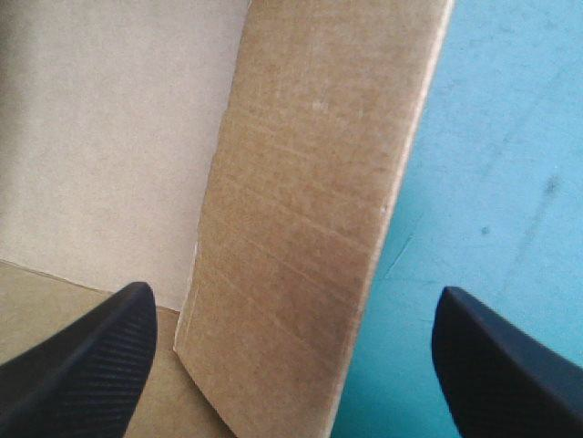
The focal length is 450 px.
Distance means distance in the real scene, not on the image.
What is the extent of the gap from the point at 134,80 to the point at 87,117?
0.110ft

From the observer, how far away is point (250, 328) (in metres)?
0.173

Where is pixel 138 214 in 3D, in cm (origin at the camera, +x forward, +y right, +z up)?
(25.2, -8.5, -0.9)

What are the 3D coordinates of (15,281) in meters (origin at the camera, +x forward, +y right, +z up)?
(0.250, -0.151, -0.046)

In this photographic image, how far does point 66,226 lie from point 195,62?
0.119m

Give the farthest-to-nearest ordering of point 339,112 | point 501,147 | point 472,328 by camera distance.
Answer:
point 501,147 → point 339,112 → point 472,328

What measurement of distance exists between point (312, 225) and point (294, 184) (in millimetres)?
17

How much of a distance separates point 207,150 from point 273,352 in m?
0.121

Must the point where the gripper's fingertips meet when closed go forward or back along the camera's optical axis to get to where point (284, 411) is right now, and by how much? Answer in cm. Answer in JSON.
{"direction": "forward", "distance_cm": 3.2}

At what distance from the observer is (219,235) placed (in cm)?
19.7

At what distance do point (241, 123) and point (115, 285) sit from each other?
134 millimetres

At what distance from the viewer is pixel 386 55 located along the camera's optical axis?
129 millimetres

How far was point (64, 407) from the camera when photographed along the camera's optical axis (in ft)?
0.250

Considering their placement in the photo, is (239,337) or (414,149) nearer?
(239,337)

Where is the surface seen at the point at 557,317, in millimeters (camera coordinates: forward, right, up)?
(230, 135, -60)

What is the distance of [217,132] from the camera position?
0.240m

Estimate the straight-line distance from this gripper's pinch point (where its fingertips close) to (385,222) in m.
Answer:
0.036

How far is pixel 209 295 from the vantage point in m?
0.201

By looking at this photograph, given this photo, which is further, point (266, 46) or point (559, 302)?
point (559, 302)

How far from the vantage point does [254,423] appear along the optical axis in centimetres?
16.7

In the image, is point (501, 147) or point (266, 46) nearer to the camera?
point (266, 46)

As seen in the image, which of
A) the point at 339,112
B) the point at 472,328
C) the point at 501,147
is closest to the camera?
the point at 472,328

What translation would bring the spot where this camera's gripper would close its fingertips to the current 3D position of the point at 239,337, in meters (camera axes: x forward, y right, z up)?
(0.057, -0.022, -0.023)

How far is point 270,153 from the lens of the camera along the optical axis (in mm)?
170

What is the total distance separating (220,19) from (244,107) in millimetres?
72

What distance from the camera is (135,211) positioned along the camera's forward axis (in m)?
0.252

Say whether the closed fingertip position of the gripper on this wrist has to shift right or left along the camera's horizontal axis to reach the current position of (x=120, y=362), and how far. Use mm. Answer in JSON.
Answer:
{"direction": "left", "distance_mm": 39}
